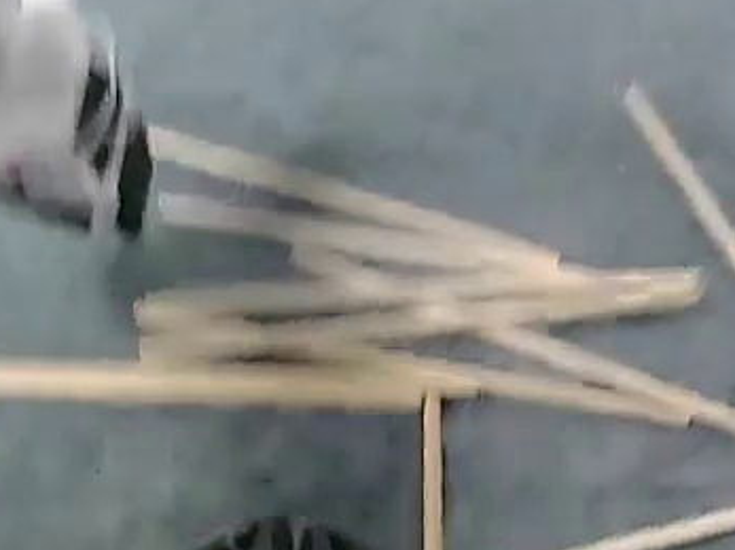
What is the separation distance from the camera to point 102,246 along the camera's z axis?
0.385m

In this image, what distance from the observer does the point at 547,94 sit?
0.431m

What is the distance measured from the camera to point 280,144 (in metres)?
0.426

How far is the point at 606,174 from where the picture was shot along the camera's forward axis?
0.394 meters

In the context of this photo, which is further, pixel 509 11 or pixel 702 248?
pixel 509 11

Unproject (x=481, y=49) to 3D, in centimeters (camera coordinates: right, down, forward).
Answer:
(5.3, -10.4, 45.7)

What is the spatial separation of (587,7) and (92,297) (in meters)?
0.270

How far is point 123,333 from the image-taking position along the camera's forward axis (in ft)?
1.157

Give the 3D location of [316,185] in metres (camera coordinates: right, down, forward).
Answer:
(-0.021, -0.037, 0.402)

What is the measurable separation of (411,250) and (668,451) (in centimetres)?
12.1

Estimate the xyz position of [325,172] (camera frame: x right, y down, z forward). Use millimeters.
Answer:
(-18, -43, 410)

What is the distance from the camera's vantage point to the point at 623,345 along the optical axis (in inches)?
13.12

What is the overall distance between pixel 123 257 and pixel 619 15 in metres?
0.256

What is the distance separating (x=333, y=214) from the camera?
0.385 m

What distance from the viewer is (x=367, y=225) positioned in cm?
37.7

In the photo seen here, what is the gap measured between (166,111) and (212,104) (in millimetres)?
22

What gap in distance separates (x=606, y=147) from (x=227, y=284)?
0.548ft

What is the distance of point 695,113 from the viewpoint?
1.358 feet

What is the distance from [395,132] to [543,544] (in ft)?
0.676
